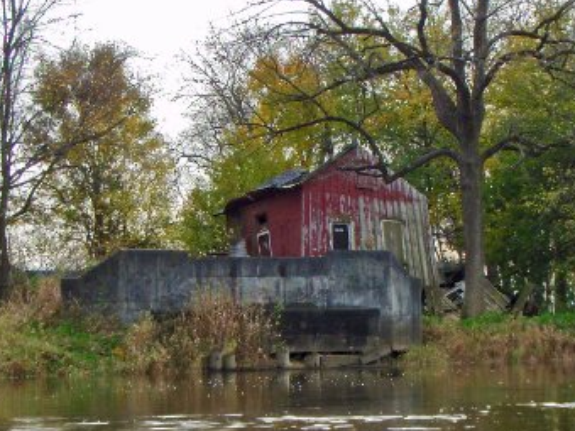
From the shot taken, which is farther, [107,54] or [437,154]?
[107,54]

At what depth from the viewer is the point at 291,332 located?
26855 mm

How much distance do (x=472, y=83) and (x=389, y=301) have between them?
10.5 metres

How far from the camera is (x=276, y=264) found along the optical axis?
27.8 meters

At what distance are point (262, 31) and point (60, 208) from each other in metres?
20.6

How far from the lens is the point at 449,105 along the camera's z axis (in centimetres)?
3415

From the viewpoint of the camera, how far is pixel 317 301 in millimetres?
27778

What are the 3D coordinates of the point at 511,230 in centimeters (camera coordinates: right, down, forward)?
(883, 59, 4496)

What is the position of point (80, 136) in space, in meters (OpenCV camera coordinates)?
(-6.91, -2.62, 39.35)

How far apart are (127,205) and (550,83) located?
20762 millimetres

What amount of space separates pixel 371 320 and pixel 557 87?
15.3 meters

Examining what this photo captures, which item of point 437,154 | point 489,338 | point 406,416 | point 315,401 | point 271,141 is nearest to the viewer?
point 406,416

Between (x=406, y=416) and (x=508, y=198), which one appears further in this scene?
(x=508, y=198)

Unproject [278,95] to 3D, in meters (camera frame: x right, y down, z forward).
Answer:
(-0.25, -3.51, 34.38)

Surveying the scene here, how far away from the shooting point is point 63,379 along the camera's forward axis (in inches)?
902

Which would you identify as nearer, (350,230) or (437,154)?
(437,154)

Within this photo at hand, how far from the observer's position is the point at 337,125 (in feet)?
167

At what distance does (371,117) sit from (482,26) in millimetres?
16917

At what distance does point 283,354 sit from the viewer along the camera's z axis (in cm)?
2623

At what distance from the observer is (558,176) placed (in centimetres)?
4073

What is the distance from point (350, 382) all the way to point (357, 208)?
2154cm

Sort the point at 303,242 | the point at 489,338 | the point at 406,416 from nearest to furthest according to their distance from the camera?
the point at 406,416 < the point at 489,338 < the point at 303,242

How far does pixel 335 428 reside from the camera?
33.4 ft
